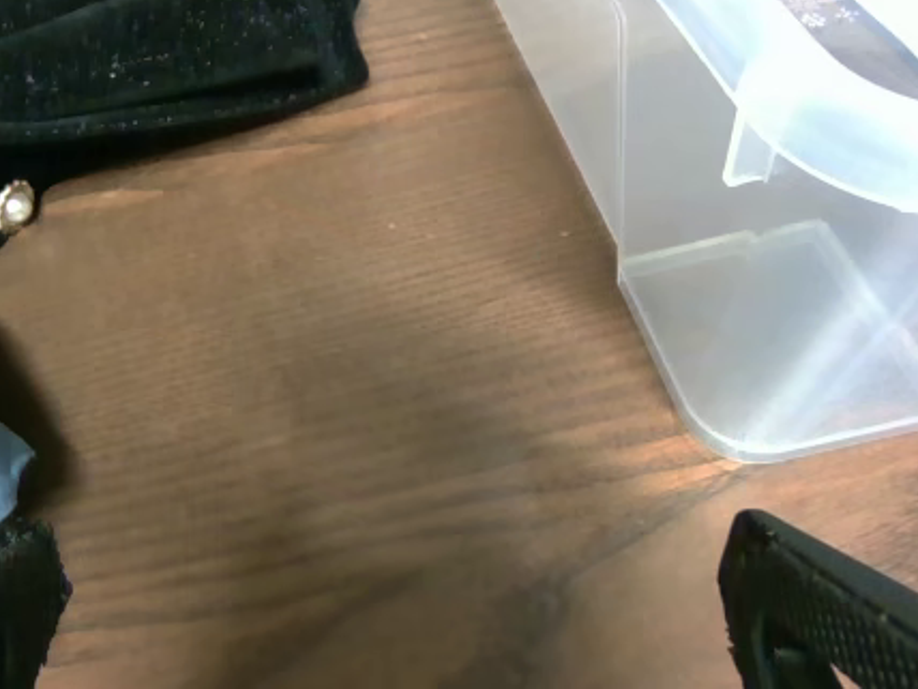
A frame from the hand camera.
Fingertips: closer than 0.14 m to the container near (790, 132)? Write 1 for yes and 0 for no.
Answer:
1
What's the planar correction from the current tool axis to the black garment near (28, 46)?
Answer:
0.134 m to the left / 0.044 m up
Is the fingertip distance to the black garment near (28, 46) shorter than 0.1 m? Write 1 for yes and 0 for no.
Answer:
0
